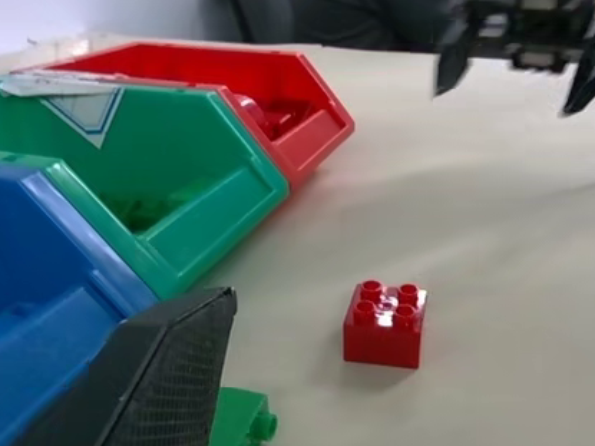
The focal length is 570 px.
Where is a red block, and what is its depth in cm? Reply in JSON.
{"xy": [384, 316], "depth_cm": 22.5}
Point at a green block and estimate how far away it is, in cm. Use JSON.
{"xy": [245, 423], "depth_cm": 17.8}
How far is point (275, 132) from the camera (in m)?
0.341
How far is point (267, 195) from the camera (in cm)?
29.0
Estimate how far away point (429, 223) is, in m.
0.335
